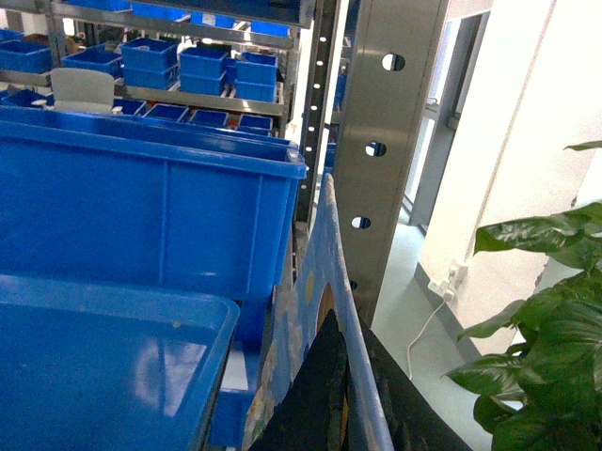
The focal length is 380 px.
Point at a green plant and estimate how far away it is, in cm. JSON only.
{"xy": [537, 310], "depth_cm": 88.8}
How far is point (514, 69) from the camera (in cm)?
136.9
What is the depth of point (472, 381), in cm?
98.9
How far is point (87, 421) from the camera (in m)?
0.28
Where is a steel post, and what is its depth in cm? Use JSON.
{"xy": [391, 141], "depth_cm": 23.9}
